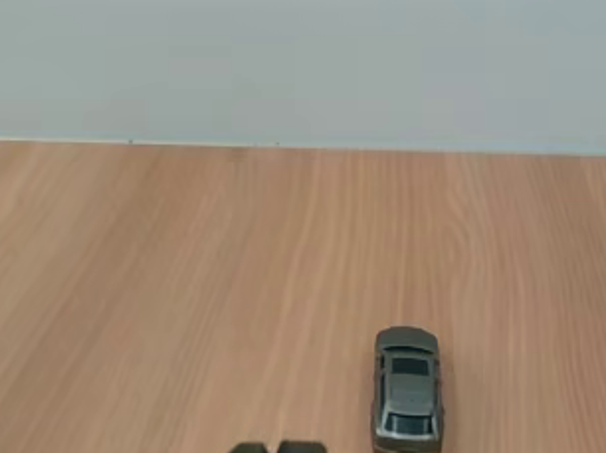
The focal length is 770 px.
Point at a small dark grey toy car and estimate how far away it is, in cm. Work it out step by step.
Position in the image: (408, 410)
Edges: (375, 394), (440, 394)
Span in pixels = 440 − 375 = 65 px
True span ≈ 2.4 cm
Depth = focal length × true span ÷ span in pixels = 770 × 2.4 ÷ 65 = 28.4 cm
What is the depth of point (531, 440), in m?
0.286
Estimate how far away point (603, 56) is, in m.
0.440
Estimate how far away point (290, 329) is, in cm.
33.9
